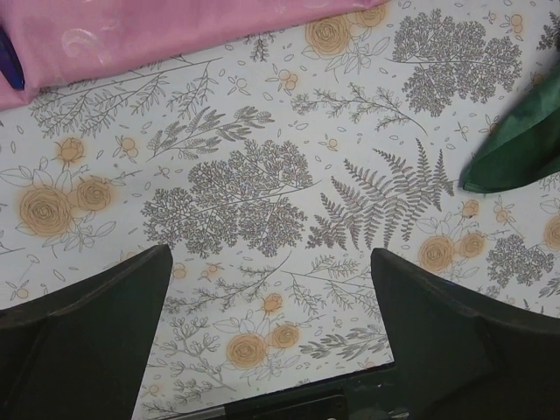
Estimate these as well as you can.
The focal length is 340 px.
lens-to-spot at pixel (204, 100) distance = 28.3 centimeters
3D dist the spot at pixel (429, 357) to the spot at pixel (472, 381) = 2.1 centimeters
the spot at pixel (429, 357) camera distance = 9.5 centimeters
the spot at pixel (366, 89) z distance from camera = 30.2 centimeters
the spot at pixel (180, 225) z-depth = 30.2 centimeters
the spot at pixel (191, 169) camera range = 29.3 centimeters
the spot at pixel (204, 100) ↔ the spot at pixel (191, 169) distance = 5.8 centimeters
